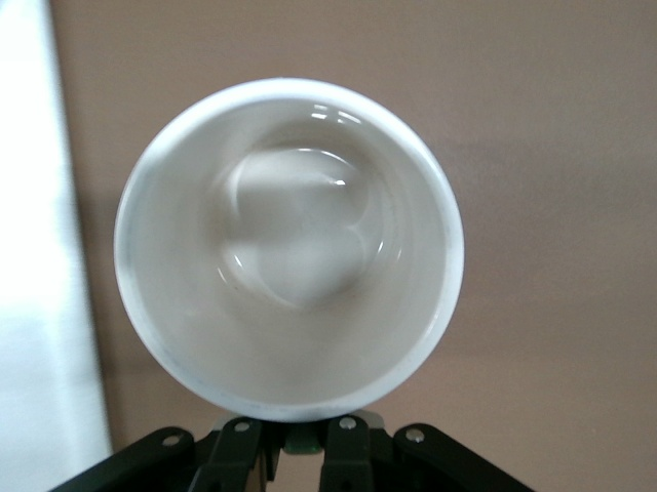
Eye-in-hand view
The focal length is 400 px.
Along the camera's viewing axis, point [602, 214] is 23 cm out.
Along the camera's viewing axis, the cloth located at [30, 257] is 23 cm out.
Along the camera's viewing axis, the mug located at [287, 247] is 20 cm out.
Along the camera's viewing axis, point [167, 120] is 22 cm out.
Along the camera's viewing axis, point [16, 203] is 23 cm out.
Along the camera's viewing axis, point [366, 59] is 22 cm out.
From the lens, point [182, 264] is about 15 cm away.
